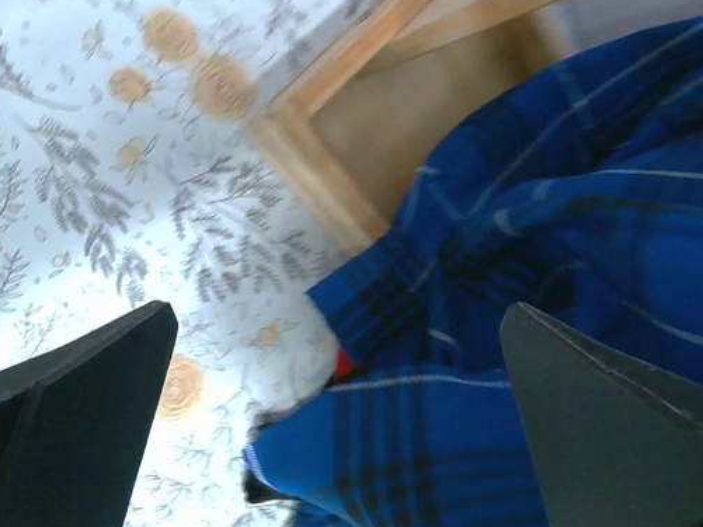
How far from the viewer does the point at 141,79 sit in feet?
0.990

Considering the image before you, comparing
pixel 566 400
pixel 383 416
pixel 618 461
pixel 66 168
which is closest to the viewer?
pixel 618 461

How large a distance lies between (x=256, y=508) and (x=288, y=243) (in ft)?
0.567

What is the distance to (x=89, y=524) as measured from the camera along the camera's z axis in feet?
0.339

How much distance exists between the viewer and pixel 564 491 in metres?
0.112

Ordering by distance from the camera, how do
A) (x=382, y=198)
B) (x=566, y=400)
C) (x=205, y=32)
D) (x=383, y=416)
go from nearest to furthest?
(x=566, y=400)
(x=383, y=416)
(x=205, y=32)
(x=382, y=198)

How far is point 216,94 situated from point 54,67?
0.288 feet

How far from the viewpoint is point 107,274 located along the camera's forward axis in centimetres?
29.9

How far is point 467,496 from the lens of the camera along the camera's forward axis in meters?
0.179

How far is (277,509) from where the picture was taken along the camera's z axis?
0.363 metres

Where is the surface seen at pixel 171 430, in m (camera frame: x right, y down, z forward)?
(-0.106, 0.099, 0.323)

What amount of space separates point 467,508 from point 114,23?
0.961 feet

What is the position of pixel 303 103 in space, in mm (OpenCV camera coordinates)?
(-27, -89, 301)

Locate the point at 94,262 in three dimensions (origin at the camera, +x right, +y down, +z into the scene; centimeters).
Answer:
(-14.0, 0.0, 29.5)

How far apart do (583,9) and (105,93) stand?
1.469 feet

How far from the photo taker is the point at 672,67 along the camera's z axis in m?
0.357

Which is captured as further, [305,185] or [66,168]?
[305,185]

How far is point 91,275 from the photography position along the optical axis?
294 mm

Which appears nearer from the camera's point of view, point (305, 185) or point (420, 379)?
point (420, 379)

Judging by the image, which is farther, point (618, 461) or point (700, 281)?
point (700, 281)

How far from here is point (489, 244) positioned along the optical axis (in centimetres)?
28.7

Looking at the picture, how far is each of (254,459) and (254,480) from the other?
12.7cm

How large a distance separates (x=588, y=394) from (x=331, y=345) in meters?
0.287
